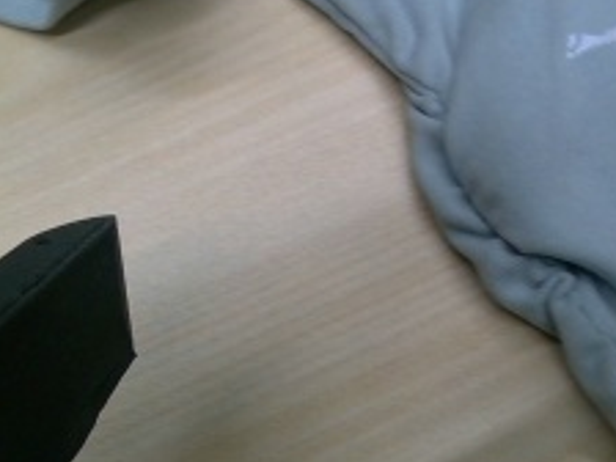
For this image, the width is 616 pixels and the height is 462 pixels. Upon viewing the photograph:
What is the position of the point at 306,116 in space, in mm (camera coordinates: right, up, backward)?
(0, 27, -139)

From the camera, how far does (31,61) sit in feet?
0.492

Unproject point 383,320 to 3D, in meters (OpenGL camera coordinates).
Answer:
(0.015, -0.018, -0.121)

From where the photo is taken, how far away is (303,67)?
0.475ft

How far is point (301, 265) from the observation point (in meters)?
0.126

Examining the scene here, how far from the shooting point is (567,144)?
125mm

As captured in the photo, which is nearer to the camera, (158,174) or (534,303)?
(534,303)

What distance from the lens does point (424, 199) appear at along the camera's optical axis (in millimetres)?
130

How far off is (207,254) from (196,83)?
0.144 feet

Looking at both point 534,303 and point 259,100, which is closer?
point 534,303

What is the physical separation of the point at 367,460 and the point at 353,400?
0.036 ft

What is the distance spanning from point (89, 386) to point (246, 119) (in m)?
0.077

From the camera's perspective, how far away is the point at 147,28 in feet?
0.498

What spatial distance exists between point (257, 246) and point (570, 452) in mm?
74

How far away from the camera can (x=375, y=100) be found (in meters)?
0.140

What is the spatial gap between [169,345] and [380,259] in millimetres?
46

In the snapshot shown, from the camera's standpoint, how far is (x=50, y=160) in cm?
13.9

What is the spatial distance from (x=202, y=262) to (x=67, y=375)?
5.4 centimetres

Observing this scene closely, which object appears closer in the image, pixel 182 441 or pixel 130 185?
pixel 182 441

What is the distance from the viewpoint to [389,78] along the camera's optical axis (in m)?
0.142

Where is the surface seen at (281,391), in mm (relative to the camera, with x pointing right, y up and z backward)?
(-5, -31, -117)
